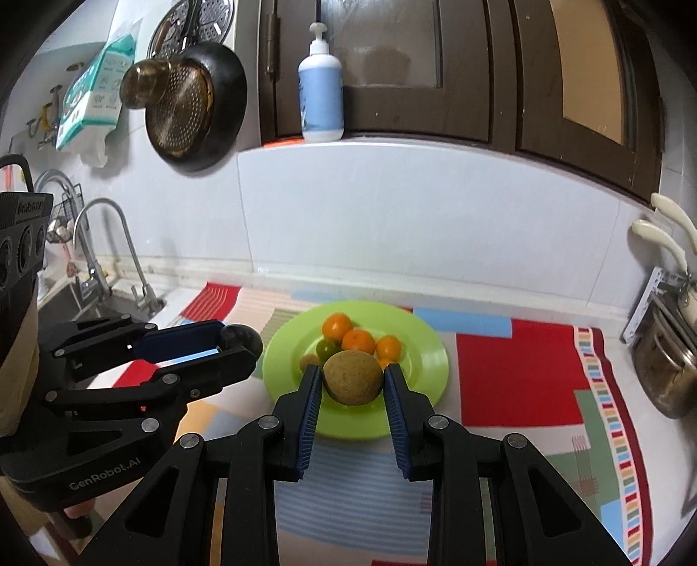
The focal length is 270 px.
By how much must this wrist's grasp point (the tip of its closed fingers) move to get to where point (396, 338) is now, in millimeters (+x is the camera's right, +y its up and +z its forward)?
(51, -11, 187)

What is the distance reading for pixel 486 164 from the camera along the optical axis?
10.77 inches

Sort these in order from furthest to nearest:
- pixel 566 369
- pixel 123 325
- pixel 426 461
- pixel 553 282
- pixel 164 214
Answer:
pixel 164 214 → pixel 553 282 → pixel 566 369 → pixel 123 325 → pixel 426 461

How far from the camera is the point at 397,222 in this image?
1.142 feet

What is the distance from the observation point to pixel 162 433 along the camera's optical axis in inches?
2.52

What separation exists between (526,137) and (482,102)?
0.082 metres

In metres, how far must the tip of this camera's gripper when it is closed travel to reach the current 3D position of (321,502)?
0.152

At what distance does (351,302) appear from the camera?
39.7cm

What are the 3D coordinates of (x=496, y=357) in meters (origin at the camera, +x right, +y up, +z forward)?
(0.194, -0.078, 0.318)

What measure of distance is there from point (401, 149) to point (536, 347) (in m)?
0.332

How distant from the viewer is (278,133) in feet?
1.203

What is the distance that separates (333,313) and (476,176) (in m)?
0.257

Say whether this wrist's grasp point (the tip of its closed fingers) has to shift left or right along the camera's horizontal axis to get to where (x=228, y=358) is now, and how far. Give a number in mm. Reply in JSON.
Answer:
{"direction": "left", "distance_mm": 60}

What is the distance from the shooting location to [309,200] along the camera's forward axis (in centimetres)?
35.6

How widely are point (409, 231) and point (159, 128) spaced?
43.1cm

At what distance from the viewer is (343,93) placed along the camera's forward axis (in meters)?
0.315

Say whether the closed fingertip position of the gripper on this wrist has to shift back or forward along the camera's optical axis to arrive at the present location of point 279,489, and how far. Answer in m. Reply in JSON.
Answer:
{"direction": "forward", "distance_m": 0.062}

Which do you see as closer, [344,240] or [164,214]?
[344,240]

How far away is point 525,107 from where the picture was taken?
253 millimetres

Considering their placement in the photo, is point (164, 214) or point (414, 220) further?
point (164, 214)

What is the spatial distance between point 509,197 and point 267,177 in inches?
13.23

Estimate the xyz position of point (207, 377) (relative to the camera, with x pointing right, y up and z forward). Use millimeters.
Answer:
(-65, -35, 104)

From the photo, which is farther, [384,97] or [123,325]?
[384,97]

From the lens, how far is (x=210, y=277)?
0.458 meters

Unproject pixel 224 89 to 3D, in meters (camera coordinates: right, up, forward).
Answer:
(-0.171, 0.283, 0.246)

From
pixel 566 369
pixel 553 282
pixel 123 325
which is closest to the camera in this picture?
pixel 123 325

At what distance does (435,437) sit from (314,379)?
0.054 m
